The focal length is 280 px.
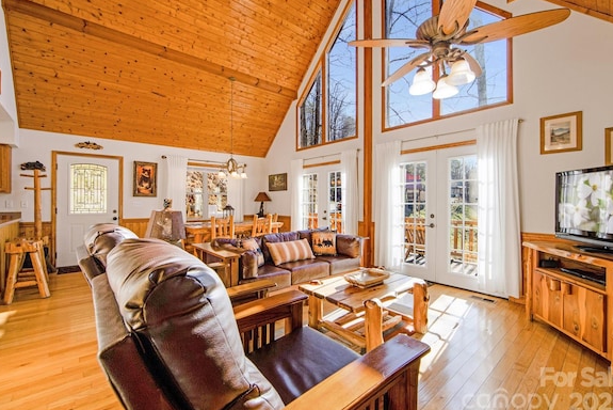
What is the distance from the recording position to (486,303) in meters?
3.22

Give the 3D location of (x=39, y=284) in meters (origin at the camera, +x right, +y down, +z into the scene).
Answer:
(-3.09, 0.92, 3.34)

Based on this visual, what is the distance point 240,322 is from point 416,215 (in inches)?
137

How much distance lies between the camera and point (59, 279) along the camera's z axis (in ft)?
13.6

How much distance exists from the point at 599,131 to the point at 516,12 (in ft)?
5.43

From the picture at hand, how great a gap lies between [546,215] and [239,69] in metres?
5.03

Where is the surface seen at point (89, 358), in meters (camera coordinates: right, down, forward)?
(-1.62, 1.14, 2.15)

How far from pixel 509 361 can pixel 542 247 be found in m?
1.11

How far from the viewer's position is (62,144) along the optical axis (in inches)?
190

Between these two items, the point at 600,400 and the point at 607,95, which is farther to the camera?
the point at 607,95

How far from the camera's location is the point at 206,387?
67cm

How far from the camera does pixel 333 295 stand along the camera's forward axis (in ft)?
7.62

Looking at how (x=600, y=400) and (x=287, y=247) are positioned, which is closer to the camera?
(x=600, y=400)

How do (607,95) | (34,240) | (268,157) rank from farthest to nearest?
1. (268,157)
2. (34,240)
3. (607,95)

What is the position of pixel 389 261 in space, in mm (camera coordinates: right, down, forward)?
(1305, 875, 4445)

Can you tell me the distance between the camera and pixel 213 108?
5548 mm

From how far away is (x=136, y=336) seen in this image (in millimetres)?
666

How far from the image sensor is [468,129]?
366 cm

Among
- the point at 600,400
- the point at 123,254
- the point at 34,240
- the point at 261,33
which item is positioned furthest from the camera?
the point at 261,33

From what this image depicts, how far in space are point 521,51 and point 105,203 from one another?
670 cm

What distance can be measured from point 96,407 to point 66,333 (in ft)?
4.05

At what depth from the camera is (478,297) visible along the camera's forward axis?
3.43 m

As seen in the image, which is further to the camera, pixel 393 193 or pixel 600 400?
pixel 393 193
